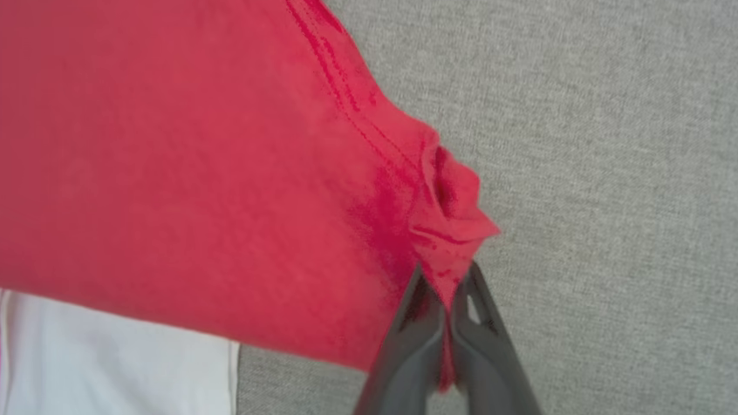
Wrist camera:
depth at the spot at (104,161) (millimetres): 172
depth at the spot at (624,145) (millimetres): 146
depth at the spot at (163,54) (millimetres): 172
